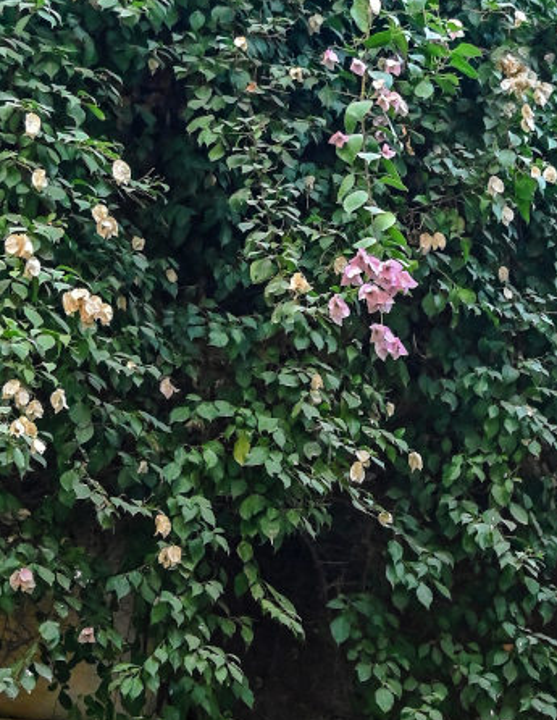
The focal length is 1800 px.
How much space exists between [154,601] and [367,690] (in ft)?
2.95

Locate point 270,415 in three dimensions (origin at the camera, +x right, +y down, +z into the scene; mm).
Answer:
(-24, 166, 5360)

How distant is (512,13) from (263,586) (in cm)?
207

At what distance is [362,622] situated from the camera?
5.81 metres

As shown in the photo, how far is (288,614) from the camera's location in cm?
534

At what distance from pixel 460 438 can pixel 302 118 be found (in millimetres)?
1176

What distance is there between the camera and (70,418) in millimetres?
5094

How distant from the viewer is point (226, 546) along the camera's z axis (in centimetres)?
533

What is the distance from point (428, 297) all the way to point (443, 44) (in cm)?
78

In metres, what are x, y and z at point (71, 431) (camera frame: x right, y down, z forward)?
(-0.59, 0.21, 5.17)

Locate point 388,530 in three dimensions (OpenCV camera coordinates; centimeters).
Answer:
(37, 58, 610)

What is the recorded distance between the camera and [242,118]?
558 centimetres

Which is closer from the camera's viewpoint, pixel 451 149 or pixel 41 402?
pixel 41 402

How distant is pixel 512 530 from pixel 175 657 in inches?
50.0

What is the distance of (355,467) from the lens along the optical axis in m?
5.21

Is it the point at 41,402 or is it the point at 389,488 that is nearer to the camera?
the point at 41,402

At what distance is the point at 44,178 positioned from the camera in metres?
4.97

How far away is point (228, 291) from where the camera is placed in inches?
227

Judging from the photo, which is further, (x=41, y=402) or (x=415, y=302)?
(x=415, y=302)

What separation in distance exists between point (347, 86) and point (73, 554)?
1740mm

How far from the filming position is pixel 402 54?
5601 millimetres
